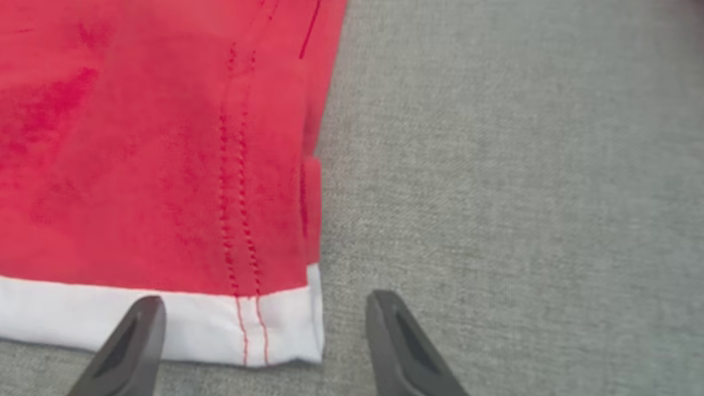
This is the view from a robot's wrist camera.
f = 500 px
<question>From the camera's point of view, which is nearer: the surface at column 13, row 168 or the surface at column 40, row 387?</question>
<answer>The surface at column 40, row 387.</answer>
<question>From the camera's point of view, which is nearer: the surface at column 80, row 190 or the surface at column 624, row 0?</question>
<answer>The surface at column 80, row 190.</answer>
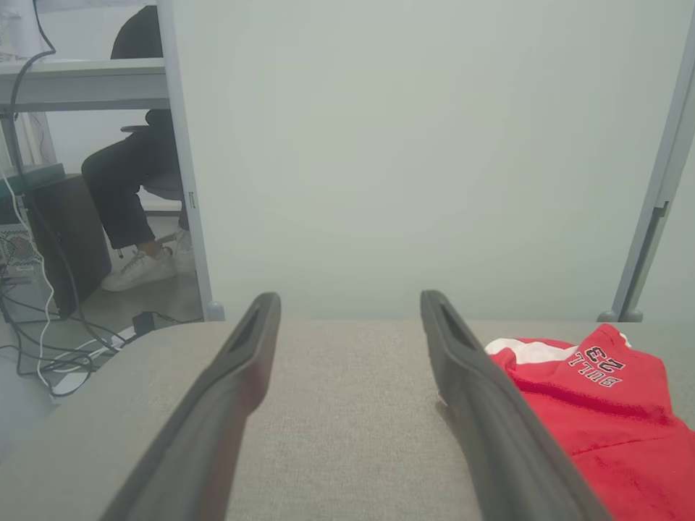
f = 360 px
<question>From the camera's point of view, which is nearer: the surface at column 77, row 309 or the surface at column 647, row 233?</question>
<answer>The surface at column 647, row 233.</answer>
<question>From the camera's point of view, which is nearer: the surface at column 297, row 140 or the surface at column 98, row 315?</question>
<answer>The surface at column 297, row 140.</answer>
